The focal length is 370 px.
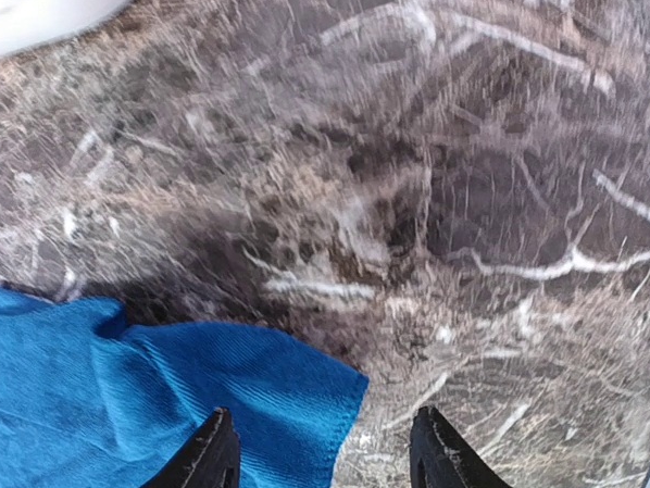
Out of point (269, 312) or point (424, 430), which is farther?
point (269, 312)

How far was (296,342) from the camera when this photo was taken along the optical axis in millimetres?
152

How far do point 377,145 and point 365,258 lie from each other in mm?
50

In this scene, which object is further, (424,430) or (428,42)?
(428,42)

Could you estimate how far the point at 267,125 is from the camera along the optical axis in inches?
6.34

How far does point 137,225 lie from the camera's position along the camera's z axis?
0.16 meters

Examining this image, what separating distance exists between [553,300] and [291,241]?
133 millimetres

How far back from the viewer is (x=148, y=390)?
13.0 centimetres

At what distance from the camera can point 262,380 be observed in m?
0.13

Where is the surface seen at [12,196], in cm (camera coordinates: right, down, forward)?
(-18.4, -2.7, 16.5)

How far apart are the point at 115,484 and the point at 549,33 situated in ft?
1.17

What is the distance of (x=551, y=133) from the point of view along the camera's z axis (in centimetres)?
15.8

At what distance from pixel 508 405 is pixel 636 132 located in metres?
0.17

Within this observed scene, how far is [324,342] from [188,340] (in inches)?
2.43

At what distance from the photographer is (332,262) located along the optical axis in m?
0.16

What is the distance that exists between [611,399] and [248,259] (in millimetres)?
224

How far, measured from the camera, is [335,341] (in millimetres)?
165

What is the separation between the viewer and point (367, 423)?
16.7 cm

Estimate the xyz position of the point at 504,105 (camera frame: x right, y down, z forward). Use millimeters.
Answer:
(88, -67, 158)

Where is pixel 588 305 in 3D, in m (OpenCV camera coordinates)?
(0.140, 0.033, 0.162)

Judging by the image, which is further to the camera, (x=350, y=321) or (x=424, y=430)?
(x=350, y=321)
